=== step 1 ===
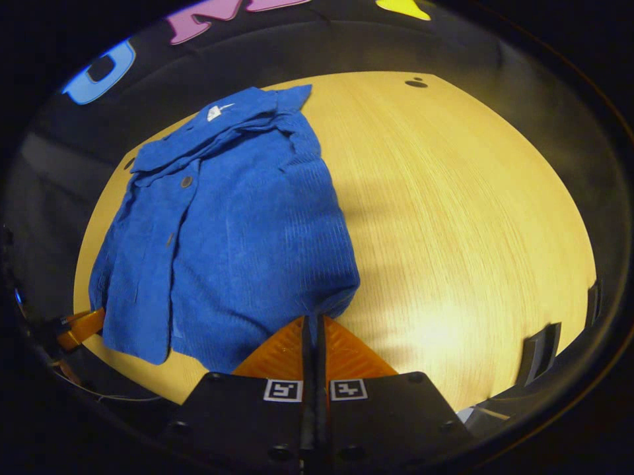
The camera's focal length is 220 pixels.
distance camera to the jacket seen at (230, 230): 22 cm
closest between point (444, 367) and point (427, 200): point (444, 367)
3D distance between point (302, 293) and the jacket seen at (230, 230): 11 cm
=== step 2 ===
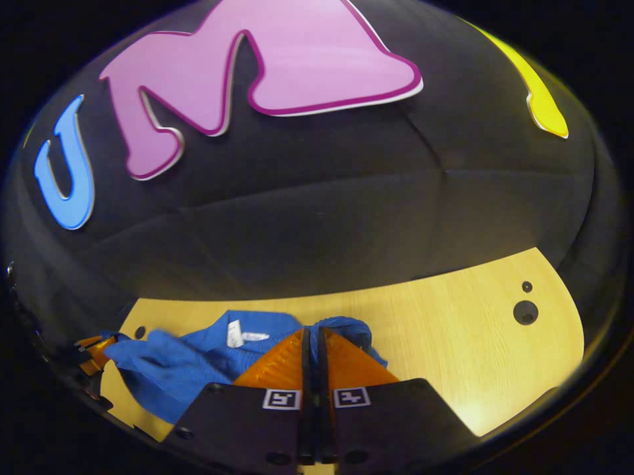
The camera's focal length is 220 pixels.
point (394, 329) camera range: 29 cm
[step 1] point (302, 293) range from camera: 17 cm
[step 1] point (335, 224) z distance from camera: 19 cm
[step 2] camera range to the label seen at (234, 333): 34 cm
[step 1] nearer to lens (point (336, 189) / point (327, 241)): point (327, 241)
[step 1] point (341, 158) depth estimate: 26 cm
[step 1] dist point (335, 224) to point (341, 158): 13 cm
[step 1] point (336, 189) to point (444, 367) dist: 25 cm
